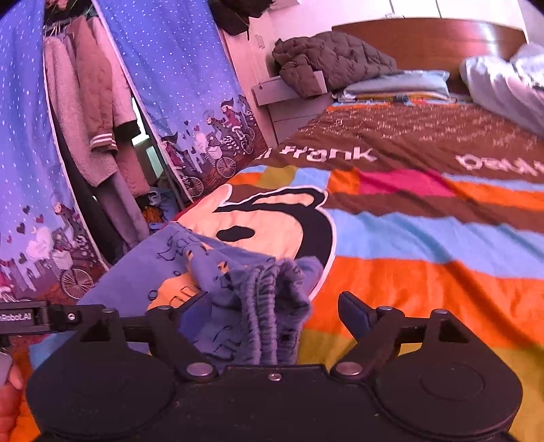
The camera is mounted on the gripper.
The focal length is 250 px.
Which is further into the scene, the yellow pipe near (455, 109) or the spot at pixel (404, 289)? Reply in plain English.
No yellow pipe in view, so I can't say.
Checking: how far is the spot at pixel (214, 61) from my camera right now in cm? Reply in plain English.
It's roughly 90.5 cm from the lens.
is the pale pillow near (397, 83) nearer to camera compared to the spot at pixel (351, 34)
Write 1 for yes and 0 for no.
1
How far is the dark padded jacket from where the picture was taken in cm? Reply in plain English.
Roughly 108.1 cm.
